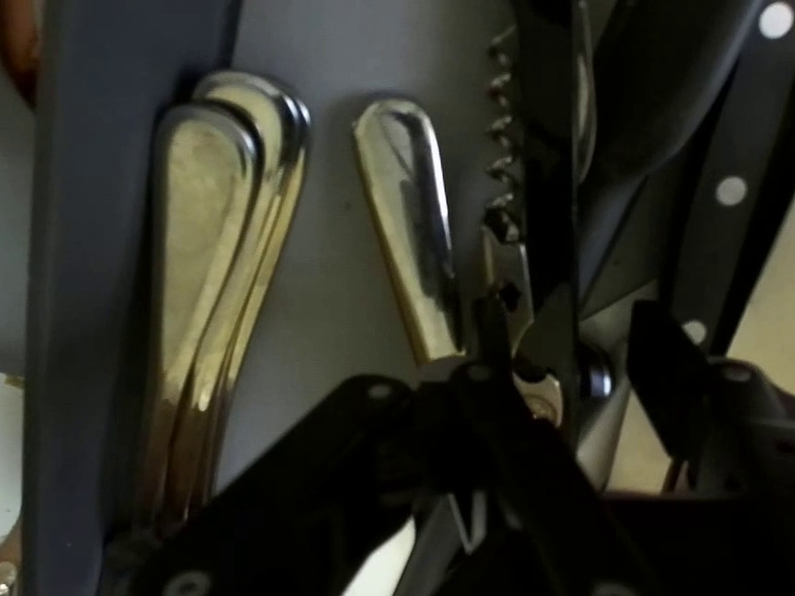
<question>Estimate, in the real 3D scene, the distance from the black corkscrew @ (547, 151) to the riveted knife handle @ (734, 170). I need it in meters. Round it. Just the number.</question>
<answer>0.05</answer>
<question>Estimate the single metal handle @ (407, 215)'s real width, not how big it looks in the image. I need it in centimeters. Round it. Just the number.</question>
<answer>2</answer>
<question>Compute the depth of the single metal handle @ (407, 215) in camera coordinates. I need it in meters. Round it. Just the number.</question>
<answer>0.17</answer>
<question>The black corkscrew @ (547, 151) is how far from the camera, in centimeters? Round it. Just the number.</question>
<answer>15</answer>
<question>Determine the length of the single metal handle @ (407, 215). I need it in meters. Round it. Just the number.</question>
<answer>0.07</answer>
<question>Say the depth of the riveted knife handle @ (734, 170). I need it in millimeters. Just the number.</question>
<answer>161</answer>
